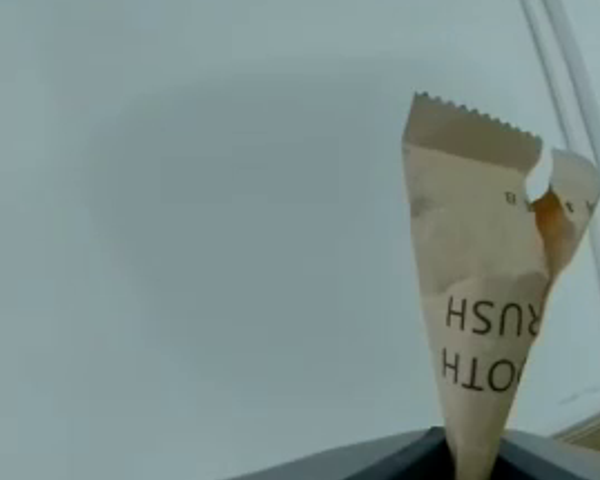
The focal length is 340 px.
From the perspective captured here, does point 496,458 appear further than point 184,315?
No

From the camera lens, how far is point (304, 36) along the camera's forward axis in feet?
1.180

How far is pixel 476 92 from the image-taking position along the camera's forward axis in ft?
1.082

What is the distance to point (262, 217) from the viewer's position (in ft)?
1.110

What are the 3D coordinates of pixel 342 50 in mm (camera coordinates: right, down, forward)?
(33, -207, 353)

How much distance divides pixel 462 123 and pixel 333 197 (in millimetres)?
252

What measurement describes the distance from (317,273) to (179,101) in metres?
0.230

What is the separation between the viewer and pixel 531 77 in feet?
1.071

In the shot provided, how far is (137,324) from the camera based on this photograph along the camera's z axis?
0.343 meters

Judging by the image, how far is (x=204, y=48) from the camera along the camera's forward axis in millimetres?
371

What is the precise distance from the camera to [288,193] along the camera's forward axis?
13.31 inches

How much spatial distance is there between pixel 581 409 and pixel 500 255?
1.251ft

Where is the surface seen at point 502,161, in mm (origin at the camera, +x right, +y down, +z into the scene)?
(52, -22, 77)

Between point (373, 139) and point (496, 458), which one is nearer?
point (496, 458)

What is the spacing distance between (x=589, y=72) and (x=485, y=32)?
0.470 feet

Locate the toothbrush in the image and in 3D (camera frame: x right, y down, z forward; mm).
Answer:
[480,306], at (40, 15, 68)

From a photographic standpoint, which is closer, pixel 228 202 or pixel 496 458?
pixel 496 458

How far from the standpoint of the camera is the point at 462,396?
7.0 centimetres
